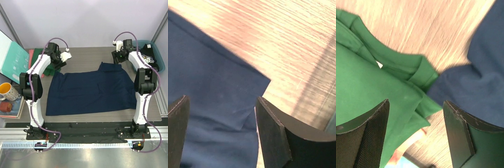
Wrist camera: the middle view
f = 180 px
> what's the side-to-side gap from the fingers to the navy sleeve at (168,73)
6.4 centimeters left
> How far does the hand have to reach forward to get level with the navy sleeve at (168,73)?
Approximately 6.0 centimeters
